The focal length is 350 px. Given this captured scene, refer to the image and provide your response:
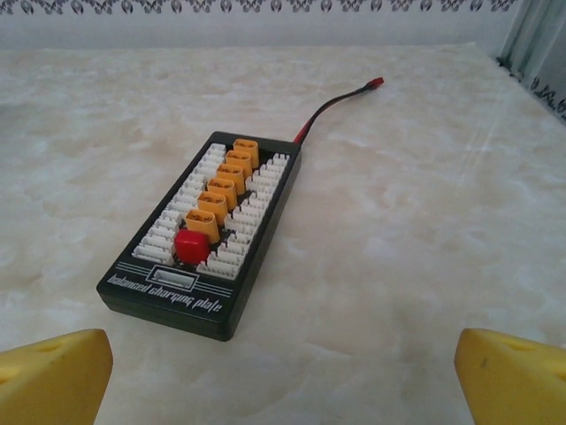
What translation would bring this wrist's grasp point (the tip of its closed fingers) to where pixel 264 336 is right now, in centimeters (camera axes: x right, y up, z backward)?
(-0.9, -2.1, -7.2)

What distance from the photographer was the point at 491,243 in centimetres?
20.4

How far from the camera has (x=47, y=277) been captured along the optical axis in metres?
0.189

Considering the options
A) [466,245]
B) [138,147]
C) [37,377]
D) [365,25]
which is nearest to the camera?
[37,377]

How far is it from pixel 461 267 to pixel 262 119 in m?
0.199

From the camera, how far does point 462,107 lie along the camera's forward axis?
12.59 inches

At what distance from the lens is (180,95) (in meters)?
0.338

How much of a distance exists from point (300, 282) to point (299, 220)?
0.153 ft

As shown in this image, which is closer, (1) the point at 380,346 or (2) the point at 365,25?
(1) the point at 380,346

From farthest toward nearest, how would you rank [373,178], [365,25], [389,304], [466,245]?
[365,25]
[373,178]
[466,245]
[389,304]

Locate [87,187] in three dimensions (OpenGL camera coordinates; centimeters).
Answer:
(-13.7, 2.0, -24.3)

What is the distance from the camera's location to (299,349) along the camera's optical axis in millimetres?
160

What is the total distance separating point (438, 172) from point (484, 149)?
0.179 feet

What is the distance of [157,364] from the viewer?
156 mm

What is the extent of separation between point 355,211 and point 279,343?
0.329 feet

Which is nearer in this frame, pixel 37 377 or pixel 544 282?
pixel 37 377

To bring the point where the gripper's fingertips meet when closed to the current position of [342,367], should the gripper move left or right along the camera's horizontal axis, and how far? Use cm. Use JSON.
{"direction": "right", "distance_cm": 2.6}

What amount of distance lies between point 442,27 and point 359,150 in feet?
0.913

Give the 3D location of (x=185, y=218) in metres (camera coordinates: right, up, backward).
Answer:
(-0.051, -0.001, -0.183)

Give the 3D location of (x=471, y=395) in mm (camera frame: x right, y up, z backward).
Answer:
(49, -46, -89)

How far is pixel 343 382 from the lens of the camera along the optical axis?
150 millimetres

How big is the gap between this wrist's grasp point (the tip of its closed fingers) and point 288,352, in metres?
0.071

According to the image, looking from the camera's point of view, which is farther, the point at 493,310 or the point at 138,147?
the point at 138,147

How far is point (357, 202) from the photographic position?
23.0 centimetres

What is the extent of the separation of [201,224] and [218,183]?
3.5cm

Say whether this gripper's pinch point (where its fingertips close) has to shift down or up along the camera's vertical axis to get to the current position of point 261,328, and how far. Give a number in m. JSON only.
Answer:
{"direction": "down", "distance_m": 0.019}

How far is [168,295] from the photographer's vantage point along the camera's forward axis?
6.31 inches
